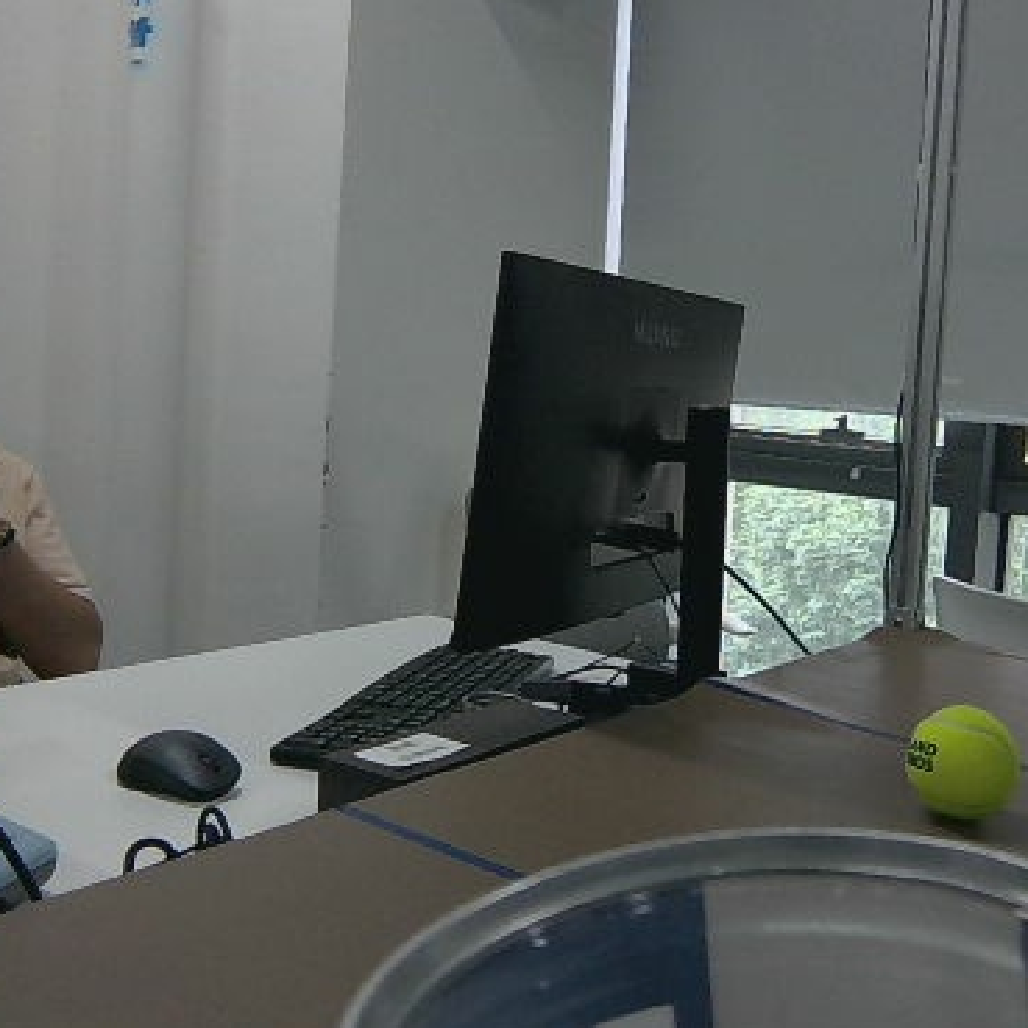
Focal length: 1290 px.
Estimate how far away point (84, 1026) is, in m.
0.49
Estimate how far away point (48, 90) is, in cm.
251.2
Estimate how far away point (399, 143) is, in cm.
243.6
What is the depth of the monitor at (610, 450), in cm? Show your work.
Real span ≈ 31.3 cm
Opposite edges: (589, 622), (632, 279)
Span in pixels = √((632 − 589)² + (622 − 279)²) = 346 px
Depth = focal length × real span / span in pixels = 1290 × 31.3 / 346 = 116.7 cm
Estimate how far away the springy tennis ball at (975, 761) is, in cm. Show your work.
Real span ≈ 6.6 cm
Opposite edges: (906, 761), (1018, 761)
Span in pixels = 1018 − 906 = 112 px
Depth = focal length × real span / span in pixels = 1290 × 6.6 / 112 = 76.0 cm
